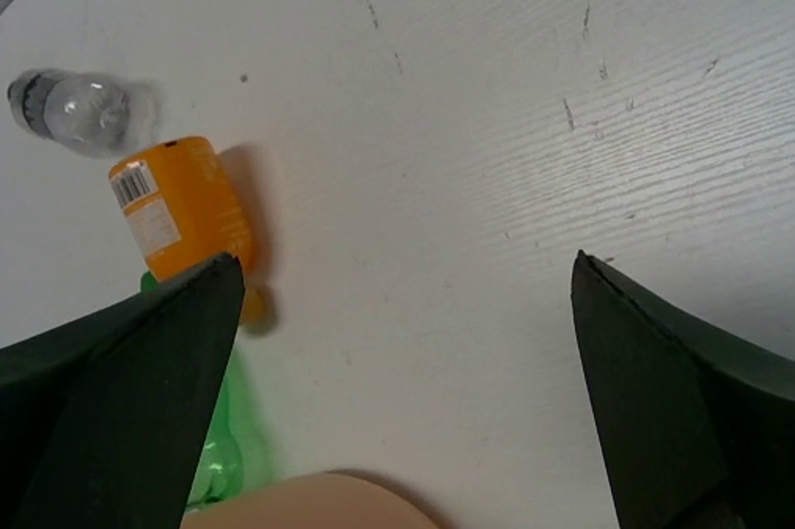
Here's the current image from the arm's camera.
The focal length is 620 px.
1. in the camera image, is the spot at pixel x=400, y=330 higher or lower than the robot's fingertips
lower
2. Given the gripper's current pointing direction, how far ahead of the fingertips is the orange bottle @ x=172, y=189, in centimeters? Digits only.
14.9
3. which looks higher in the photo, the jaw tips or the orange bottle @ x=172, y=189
the orange bottle @ x=172, y=189
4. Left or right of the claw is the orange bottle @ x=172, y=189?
left
